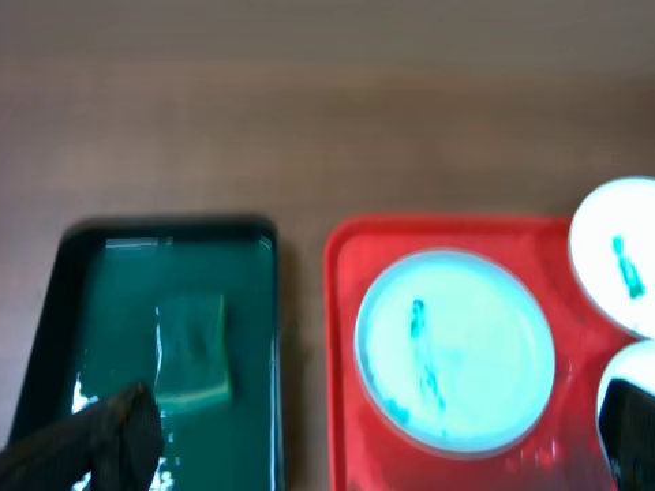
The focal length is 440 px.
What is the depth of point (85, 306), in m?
0.39
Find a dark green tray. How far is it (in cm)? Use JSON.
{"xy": [130, 261], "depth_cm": 42.2}
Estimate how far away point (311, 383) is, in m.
0.39
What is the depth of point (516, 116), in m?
0.61
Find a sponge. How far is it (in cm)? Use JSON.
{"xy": [191, 386], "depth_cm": 35.1}
